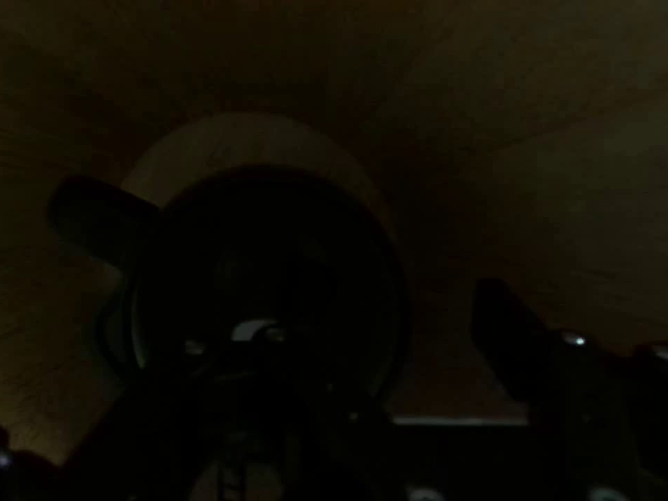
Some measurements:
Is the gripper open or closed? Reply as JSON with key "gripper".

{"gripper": "open"}

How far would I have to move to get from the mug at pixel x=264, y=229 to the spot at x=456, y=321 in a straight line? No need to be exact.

99 millimetres

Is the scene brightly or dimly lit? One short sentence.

The scene is very dimly lit.

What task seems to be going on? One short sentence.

The gripper seems to be reaching for a dark, round object with a handle.

